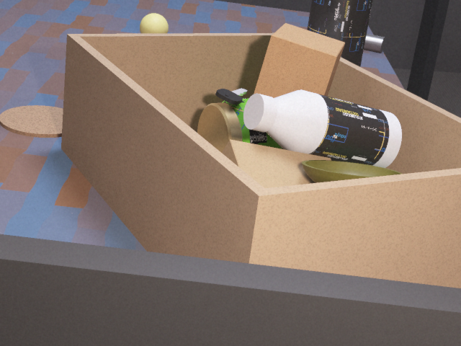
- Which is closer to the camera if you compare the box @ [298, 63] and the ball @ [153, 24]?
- the box
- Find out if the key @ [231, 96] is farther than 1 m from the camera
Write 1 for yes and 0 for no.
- 0
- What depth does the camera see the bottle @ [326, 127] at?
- 0.720 m
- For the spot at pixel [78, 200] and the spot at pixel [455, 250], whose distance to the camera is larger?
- the spot at pixel [78, 200]
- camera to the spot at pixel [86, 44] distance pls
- 0.816 m
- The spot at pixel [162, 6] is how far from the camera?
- 1.567 m
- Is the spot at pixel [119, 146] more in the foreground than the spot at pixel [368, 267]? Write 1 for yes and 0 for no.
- 0
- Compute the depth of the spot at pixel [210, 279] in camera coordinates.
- 0.342 m
